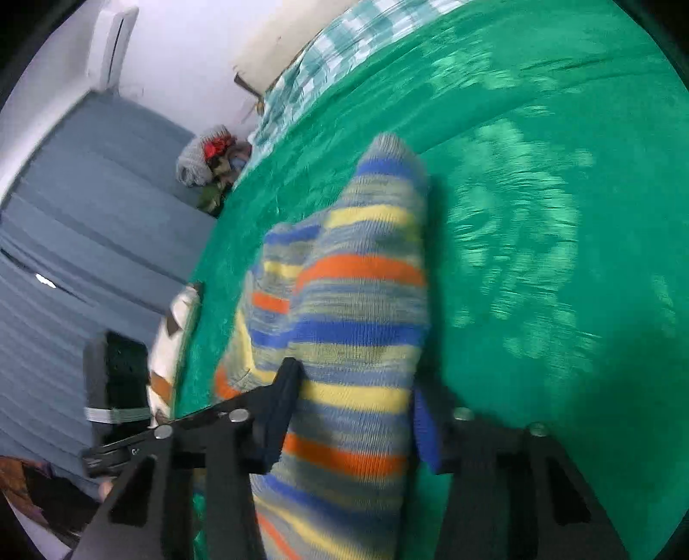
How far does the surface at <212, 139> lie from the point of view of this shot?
158.0 centimetres
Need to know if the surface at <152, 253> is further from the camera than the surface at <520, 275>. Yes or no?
Yes
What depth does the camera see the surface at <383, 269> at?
9.8 centimetres
